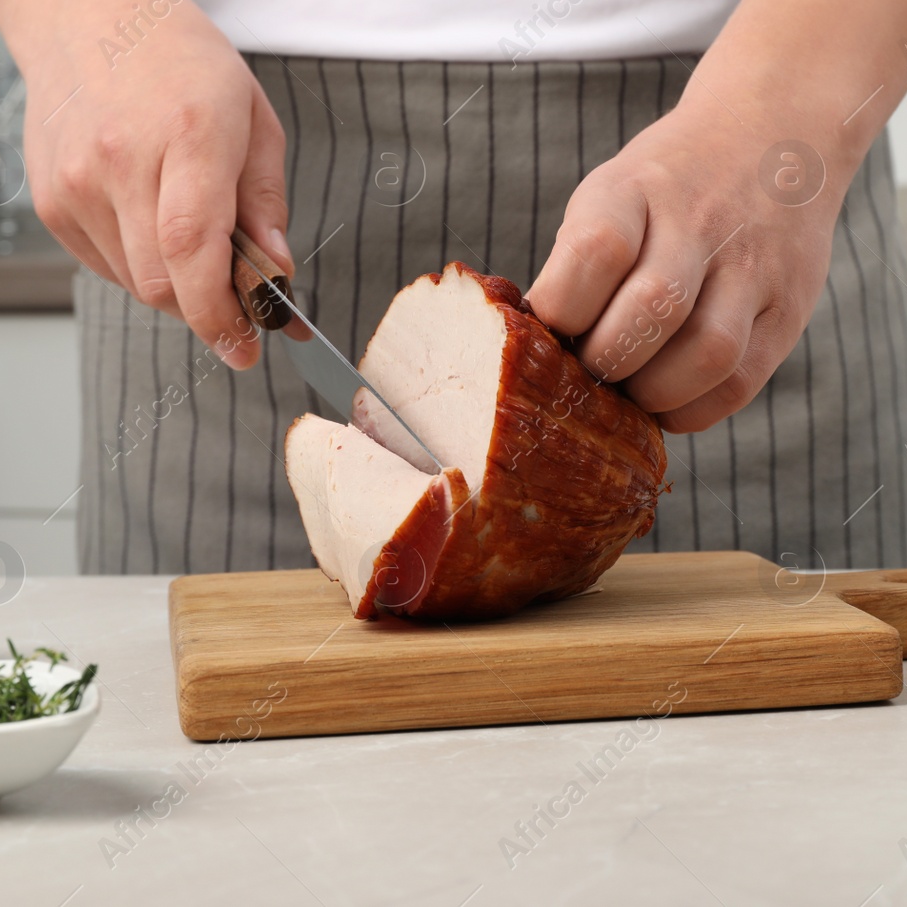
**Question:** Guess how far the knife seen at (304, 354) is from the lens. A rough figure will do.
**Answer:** ~43 inches

